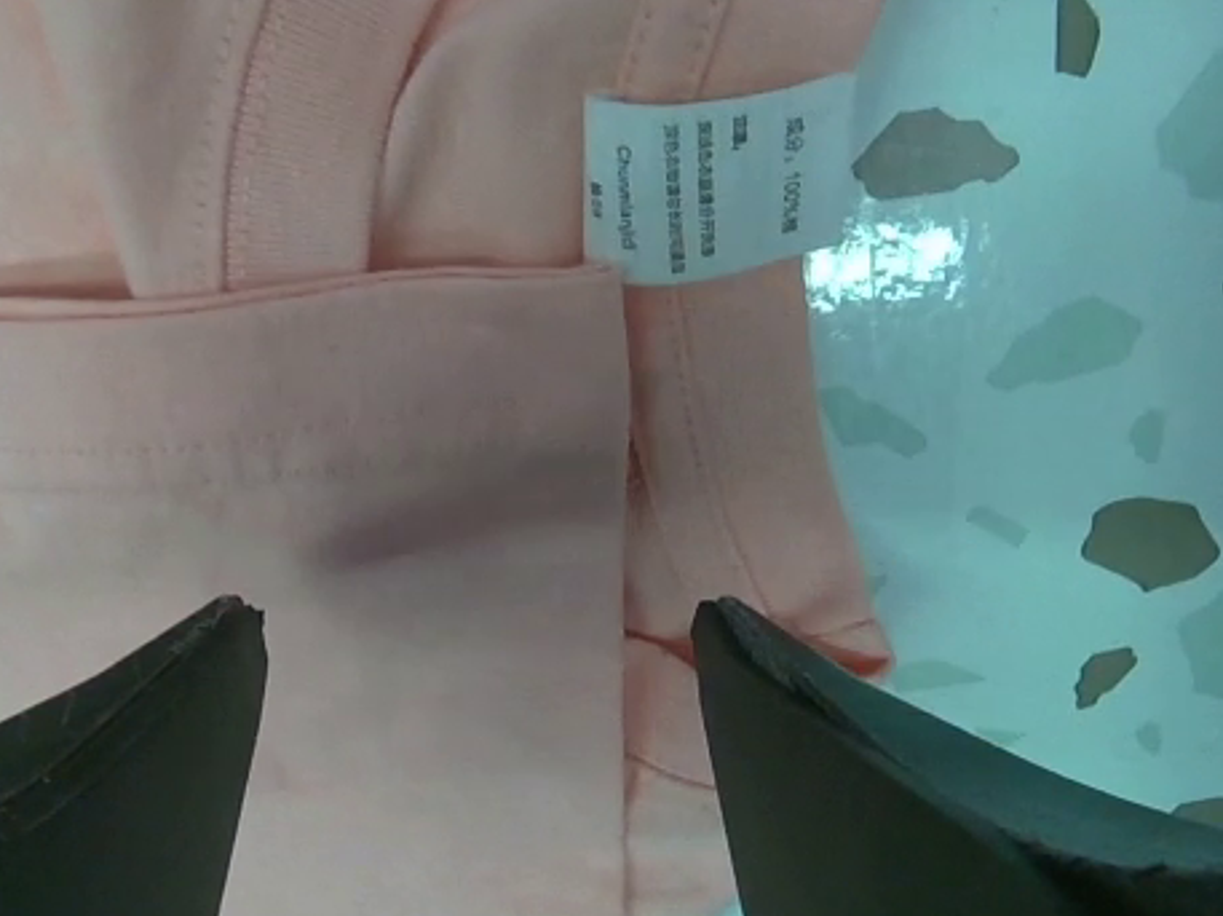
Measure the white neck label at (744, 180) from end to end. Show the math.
True size ≈ 3.5 cm
Edge pixels: (585, 196), (848, 170)
Size in pixels = √((848 − 585)² + (196 − 170)²) = 264 px
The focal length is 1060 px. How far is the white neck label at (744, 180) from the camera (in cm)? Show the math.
Distance = focal length × true size / size in pixels = 1060 × 3.5 / 264 = 14.1 cm
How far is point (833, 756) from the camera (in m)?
0.093
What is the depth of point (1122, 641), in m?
0.174
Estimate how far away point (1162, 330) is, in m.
0.149
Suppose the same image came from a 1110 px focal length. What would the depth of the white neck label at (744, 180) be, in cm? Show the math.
Distance = focal length × true size / size in pixels = 1110 × 3.5 / 264 = 14.7 cm
